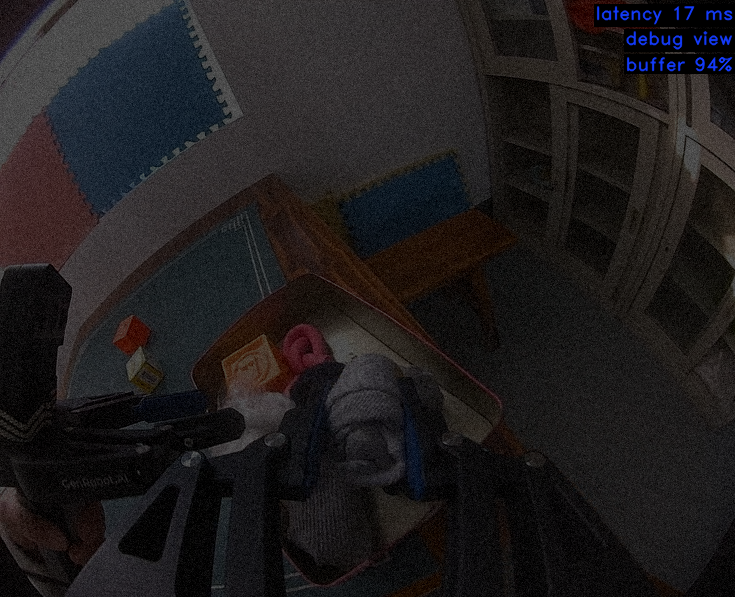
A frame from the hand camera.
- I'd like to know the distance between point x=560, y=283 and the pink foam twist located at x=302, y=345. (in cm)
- 129.9 cm.
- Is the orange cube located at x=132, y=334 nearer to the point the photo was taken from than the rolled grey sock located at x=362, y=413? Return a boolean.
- False
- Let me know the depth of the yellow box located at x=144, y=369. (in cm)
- 32.2 cm.
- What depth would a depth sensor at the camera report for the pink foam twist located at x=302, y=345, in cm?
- 28.6 cm.
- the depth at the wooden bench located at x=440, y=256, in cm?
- 78.3 cm.
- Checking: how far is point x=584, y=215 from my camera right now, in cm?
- 89.0 cm.
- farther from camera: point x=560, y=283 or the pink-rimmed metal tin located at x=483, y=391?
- Point x=560, y=283.
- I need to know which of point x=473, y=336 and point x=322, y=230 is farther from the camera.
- Point x=473, y=336.
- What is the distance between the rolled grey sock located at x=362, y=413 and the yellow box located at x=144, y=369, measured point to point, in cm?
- 39.5 cm.
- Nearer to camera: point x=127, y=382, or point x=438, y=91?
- Point x=127, y=382.
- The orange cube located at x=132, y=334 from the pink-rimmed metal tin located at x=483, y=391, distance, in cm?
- 55.3 cm.
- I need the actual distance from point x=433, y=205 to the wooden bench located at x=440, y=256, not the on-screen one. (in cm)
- 44.2 cm.
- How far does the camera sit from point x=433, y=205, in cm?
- 110.3 cm.
